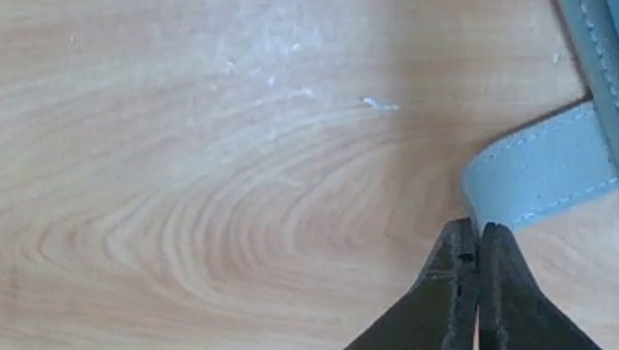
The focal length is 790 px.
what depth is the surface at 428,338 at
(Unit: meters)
~0.090 m

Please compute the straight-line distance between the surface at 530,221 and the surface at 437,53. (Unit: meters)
~0.043 m

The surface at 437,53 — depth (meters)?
~0.159 m

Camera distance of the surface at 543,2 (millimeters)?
~152 mm

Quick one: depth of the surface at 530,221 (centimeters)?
~16.9 cm

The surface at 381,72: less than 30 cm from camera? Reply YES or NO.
YES

